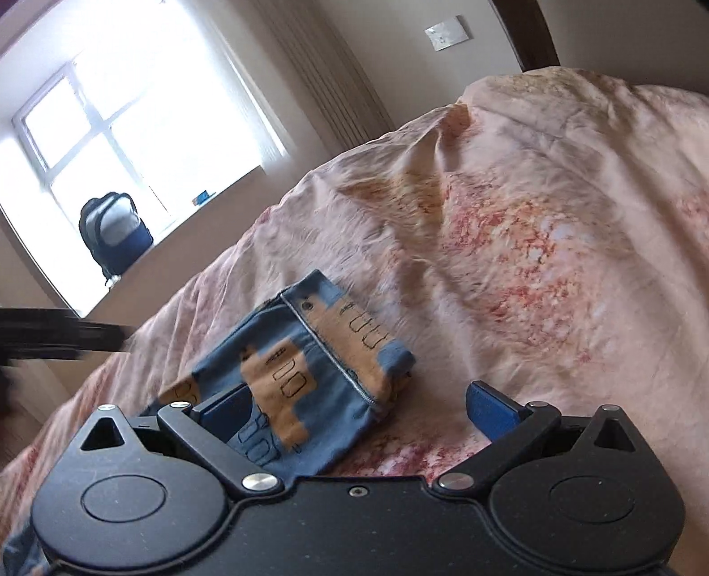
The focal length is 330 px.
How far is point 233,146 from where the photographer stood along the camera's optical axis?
78.88 inches

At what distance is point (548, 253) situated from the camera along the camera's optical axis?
173 millimetres

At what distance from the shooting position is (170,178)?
1912 millimetres

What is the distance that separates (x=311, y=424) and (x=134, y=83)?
2.598m

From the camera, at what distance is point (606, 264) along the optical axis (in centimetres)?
13.9

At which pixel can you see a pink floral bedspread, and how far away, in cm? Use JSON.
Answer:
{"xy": [512, 265], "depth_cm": 19.4}

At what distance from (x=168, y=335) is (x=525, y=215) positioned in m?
0.401

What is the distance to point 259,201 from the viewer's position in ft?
5.287

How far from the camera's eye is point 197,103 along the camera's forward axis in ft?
6.031

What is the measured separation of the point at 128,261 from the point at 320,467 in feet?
6.046

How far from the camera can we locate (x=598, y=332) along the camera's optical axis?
123 mm

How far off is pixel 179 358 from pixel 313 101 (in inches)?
56.05

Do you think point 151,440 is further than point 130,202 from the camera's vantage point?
No

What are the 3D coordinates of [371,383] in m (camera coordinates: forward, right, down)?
(0.168, 0.009, 0.049)

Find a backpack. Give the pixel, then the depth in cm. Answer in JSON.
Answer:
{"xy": [113, 234], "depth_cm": 141.0}

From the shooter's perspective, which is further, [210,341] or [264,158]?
[264,158]

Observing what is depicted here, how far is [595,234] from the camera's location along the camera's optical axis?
0.157 m

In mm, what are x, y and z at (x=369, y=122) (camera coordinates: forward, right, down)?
(1500, 70, -811)

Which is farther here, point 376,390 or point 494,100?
point 494,100
